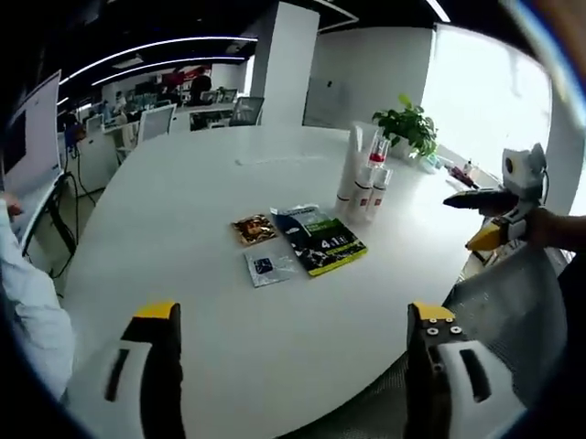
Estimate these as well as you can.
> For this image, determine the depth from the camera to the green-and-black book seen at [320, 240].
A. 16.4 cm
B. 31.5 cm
B.
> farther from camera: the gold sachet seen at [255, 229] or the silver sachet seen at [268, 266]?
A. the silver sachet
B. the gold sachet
B.
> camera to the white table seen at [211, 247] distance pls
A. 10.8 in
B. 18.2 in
A.
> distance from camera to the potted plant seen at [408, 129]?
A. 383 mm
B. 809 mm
B.
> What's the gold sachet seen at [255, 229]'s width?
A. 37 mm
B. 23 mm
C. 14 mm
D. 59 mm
D.
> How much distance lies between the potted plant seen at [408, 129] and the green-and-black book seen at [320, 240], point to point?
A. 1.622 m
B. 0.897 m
B.
